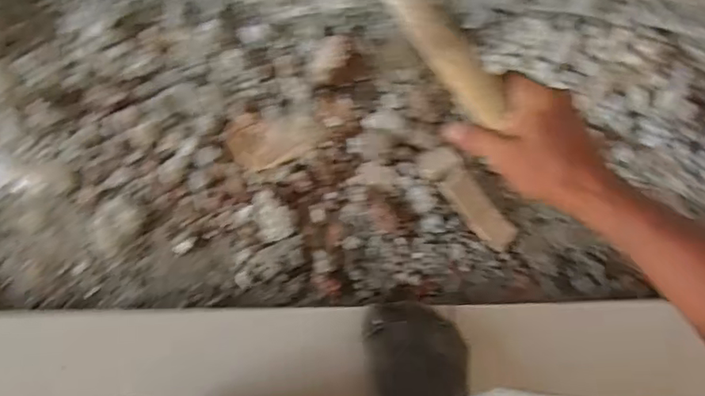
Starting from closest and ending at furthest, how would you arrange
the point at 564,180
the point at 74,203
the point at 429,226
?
1. the point at 564,180
2. the point at 74,203
3. the point at 429,226

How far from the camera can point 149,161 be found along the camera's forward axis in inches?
22.24

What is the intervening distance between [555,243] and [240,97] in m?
0.384

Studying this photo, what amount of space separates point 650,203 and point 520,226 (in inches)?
9.80

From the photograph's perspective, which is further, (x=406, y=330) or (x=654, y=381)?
(x=406, y=330)

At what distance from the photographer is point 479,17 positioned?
0.620 meters

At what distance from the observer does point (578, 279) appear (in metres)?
0.640

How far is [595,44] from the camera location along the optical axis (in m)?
0.645

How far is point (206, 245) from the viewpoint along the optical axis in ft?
1.865

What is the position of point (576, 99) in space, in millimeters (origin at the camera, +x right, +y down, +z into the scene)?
(253, -112, 650)

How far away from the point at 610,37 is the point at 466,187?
0.238 metres

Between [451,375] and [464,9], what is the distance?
383 mm

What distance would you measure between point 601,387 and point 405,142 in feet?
0.973

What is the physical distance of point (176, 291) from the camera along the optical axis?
55.8cm

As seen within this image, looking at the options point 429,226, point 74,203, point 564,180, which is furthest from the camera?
point 429,226

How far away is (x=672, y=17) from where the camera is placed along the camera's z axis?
650 millimetres

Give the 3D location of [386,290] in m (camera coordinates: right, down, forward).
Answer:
(0.036, 0.095, 0.592)

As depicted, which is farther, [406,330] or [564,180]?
[406,330]

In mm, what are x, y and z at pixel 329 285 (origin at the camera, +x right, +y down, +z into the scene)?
(-24, 89, 582)

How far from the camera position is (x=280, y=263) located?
570 mm

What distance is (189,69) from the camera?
58.0 cm

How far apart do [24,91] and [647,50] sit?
657 millimetres
